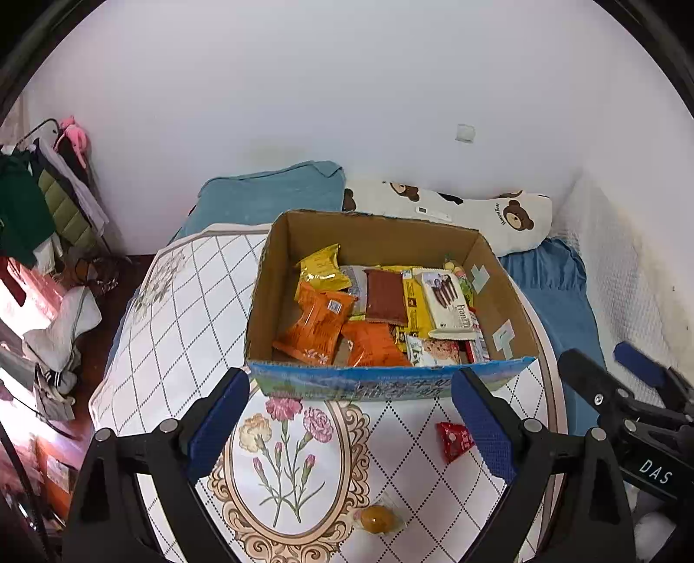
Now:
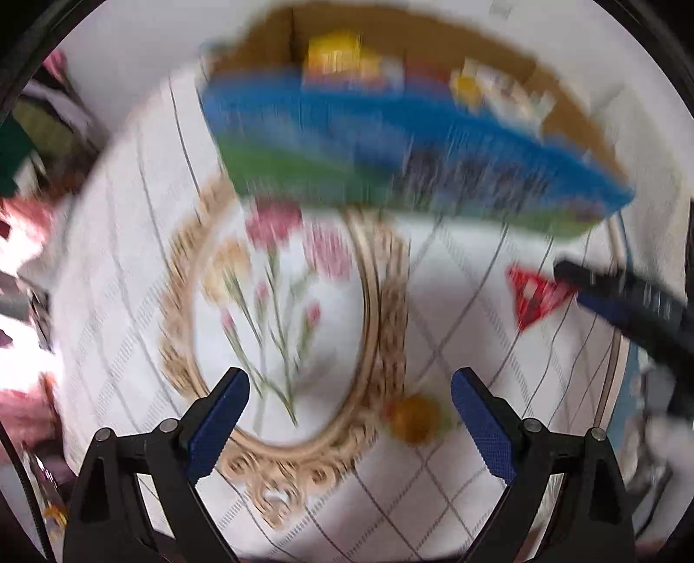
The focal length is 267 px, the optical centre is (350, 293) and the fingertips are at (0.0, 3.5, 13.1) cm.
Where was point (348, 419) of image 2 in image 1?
[334, 520]
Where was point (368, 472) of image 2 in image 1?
[348, 551]
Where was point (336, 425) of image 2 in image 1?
[326, 523]
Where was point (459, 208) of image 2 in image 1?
[399, 397]
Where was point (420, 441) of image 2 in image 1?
[382, 532]
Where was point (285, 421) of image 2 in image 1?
[293, 520]
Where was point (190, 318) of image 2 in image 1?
[230, 457]
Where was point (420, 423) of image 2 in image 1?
[381, 522]
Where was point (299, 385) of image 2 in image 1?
[303, 500]
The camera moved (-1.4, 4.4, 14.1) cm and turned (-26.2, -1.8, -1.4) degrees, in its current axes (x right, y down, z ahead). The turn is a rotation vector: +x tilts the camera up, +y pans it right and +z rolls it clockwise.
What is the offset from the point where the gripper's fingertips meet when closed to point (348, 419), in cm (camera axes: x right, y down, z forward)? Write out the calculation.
Same point in image 1: (334, 520)
Lens distortion: too large to triangulate
Depth by eye ≈ 18.8 cm
Right of the camera ≈ -0.1 cm
Down from the camera ≈ 9.6 cm
Offset = (right, down, depth) - fingertips = (-0.1, 9.6, 18.8) - (0.0, 3.5, 13.1) = (-0.1, 6.1, 5.7) cm
Between the fingers? no
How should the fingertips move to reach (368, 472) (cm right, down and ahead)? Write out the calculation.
Same point in image 1: (348, 551)
Lens distortion: too large to triangulate
Depth by eye ≈ 18.4 cm
Right of the camera ≈ 1.5 cm
Down from the camera ≈ 14.9 cm
Offset = (right, down, depth) - fingertips = (1.5, 14.9, 18.4) - (0.0, 3.5, 13.1) = (1.5, 11.4, 5.3) cm
Between the fingers? no
